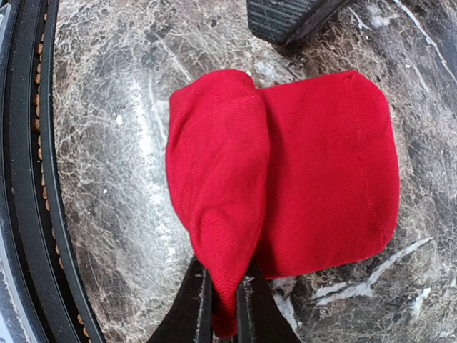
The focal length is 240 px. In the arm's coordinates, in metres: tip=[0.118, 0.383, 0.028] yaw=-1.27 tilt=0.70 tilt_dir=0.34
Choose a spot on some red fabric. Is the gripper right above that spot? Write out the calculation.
Red fabric: pixel (283, 171)
Spot straight below the gripper: (224, 259)
Gap right in the picture: about 0.022 m
Gap up in the picture: about 0.031 m
Picture right, in the arm's axes = (cos(yaw), sin(yaw)) = (cos(-1.27), sin(-1.27)) = (0.296, -0.955)
Picture up, in the arm's axes = (-sin(yaw), cos(yaw)) = (0.955, 0.296)
Move = gap right * picture right + gap up * picture up = 0.022 * (0.296, -0.955) + 0.031 * (0.955, 0.296) = (0.036, -0.012) m
New position = tip + move = (0.118, 0.383) + (0.036, -0.012) = (0.154, 0.371) m
Length of the move = sqrt(0.036^2 + (-0.012)^2) = 0.038 m
Lined up (within 0.02 m)? 0.038 >= 0.02, so no
